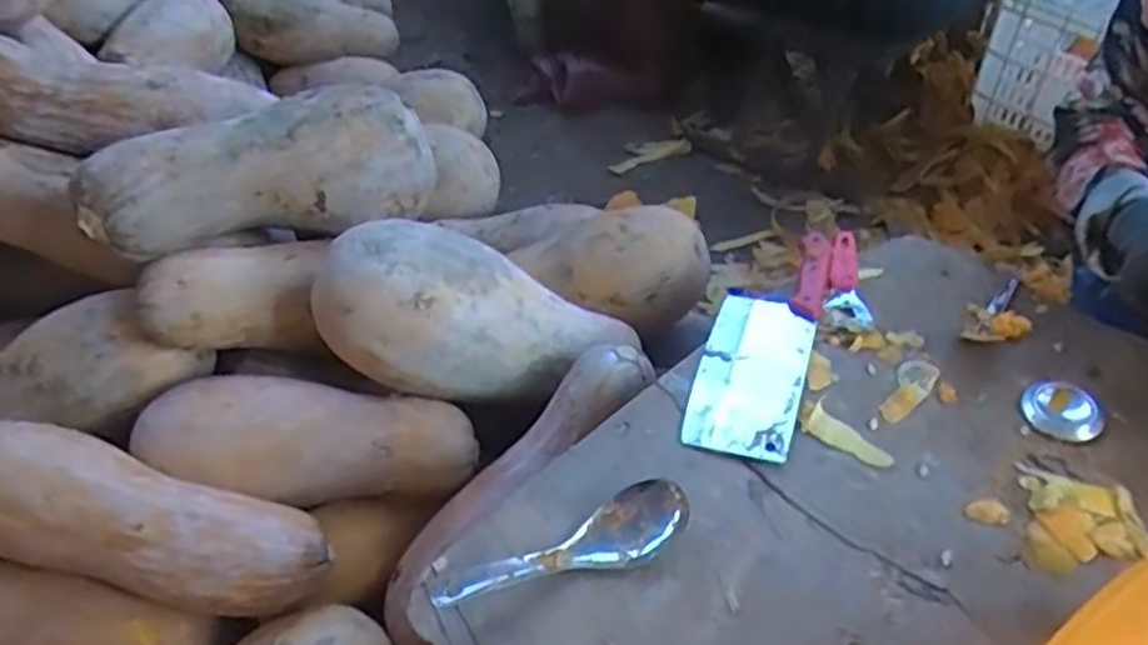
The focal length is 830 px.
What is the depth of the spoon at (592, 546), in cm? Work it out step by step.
Edges: (437, 608), (676, 483)
True size across the view ≈ 19.1 cm
Size in pixels = √((676 - 437)² + (608 - 483)²) = 270 px
Distance = focal length · true size / size in pixels = 830 · 19.1 / 270 = 58.7 cm
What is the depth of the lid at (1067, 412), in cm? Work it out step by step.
Edges: (1020, 394), (1105, 426)
True size across the view ≈ 7.5 cm
Size in pixels = √((1105 - 1020)² + (426 - 394)²) = 91 px
Distance = focal length · true size / size in pixels = 830 · 7.5 / 91 = 68.4 cm
